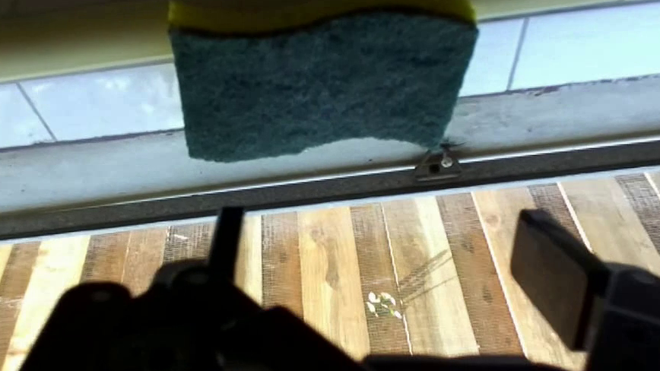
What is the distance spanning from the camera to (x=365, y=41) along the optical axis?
0.723 ft

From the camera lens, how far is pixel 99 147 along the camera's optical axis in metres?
0.323

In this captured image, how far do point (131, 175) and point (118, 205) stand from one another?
0.121 ft

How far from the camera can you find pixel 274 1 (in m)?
0.222

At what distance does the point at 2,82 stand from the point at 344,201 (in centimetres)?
21.3

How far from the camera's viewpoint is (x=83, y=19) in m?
0.221

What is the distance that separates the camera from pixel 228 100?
23.1 cm

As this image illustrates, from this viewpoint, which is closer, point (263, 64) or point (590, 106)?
point (263, 64)

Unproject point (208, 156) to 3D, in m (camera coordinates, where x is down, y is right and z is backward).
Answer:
(-0.014, -0.057, -0.258)

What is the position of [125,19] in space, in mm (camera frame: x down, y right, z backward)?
(-69, -84, -221)

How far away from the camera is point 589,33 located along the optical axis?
24.3 centimetres

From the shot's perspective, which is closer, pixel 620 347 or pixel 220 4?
pixel 620 347

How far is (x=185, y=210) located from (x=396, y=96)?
0.193 metres

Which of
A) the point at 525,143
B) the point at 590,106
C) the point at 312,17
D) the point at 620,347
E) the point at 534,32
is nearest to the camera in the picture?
the point at 620,347

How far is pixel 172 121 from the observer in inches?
10.23

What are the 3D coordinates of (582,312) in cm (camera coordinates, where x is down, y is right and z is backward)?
(2.9, 5.7, -13.5)

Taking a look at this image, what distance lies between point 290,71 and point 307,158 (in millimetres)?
133

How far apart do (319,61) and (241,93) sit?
1.37 inches

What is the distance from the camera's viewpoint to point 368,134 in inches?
10.19

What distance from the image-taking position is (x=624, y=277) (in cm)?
12.8

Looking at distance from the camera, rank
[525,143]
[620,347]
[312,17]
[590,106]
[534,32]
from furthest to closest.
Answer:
[525,143], [590,106], [534,32], [312,17], [620,347]
